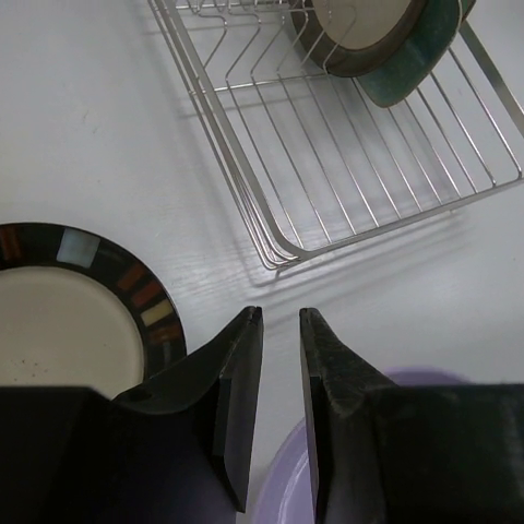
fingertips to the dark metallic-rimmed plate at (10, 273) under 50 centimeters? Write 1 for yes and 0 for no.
1

